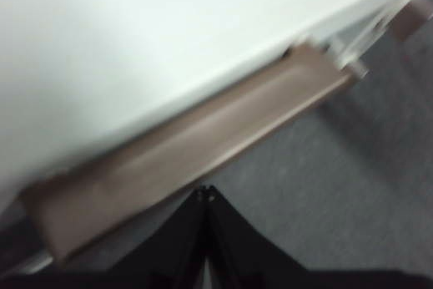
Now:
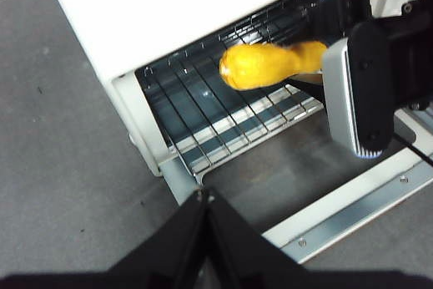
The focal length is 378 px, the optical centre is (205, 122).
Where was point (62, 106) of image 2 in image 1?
out of view
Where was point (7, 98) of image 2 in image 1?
out of view
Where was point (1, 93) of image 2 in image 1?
out of view
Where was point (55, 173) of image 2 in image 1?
out of view
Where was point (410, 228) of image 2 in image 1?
out of view
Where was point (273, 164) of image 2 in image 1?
hidden
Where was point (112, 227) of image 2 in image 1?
out of view
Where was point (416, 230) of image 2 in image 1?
out of view
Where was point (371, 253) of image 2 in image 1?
out of view
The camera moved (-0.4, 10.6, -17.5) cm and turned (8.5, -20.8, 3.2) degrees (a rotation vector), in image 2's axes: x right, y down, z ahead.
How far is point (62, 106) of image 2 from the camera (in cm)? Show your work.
In image 1: out of view, so can't triangulate
Depth by eye ~ 55.1 cm
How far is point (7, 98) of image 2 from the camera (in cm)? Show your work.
In image 1: out of view, so can't triangulate
Depth by eye ~ 57.5 cm
